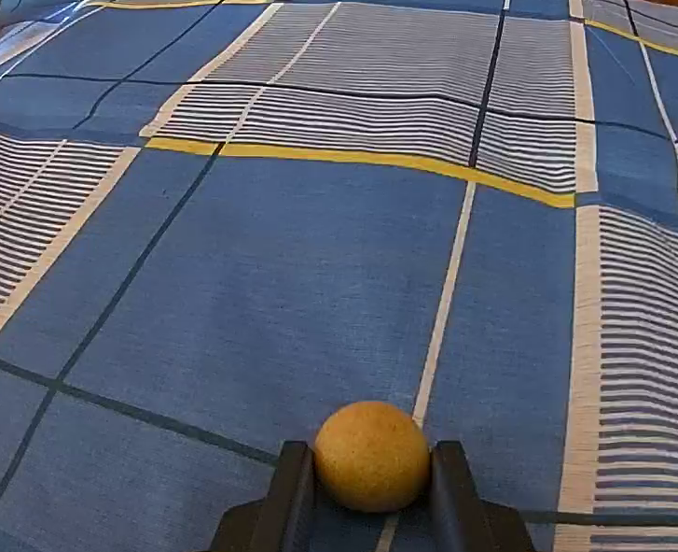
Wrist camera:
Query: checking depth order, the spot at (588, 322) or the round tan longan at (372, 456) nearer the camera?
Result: The round tan longan at (372, 456).
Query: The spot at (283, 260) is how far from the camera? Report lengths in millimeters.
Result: 169 millimeters.
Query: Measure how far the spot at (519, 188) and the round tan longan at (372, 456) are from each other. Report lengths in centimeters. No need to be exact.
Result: 11 centimeters.
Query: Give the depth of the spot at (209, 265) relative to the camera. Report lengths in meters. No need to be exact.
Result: 0.17 meters.
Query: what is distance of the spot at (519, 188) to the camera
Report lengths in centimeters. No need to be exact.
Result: 18 centimeters.
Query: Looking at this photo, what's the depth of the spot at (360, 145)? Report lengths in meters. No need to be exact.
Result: 0.20 meters.
